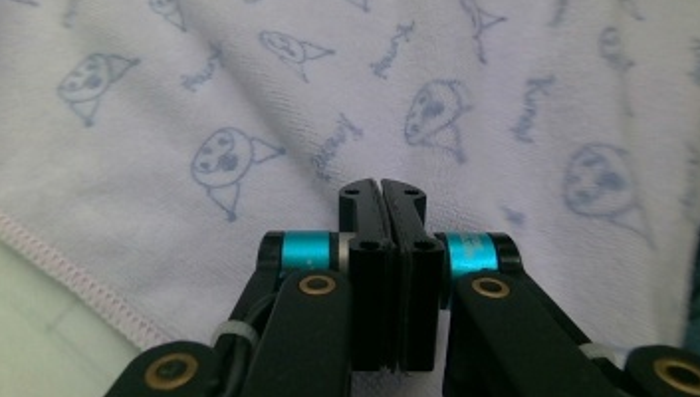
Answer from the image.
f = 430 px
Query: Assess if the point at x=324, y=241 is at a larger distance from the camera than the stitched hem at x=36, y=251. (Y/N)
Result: N
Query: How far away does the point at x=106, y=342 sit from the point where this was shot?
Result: I'd estimate 10.5 centimetres.
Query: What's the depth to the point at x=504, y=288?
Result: Looks like 7.3 centimetres.
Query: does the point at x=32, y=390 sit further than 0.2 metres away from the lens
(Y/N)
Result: N
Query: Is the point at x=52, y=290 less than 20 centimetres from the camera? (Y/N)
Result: Y
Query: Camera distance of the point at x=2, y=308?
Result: Estimated at 10.8 centimetres.
